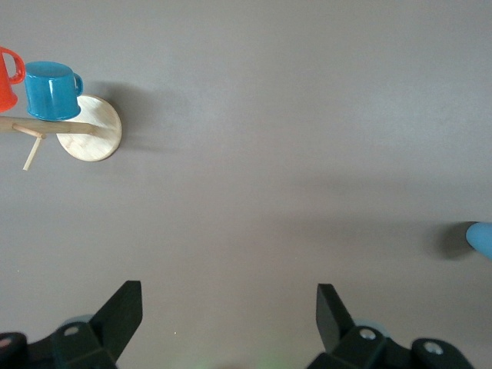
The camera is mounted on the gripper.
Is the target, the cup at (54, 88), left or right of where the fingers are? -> left
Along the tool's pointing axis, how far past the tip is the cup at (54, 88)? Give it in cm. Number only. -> 29.4
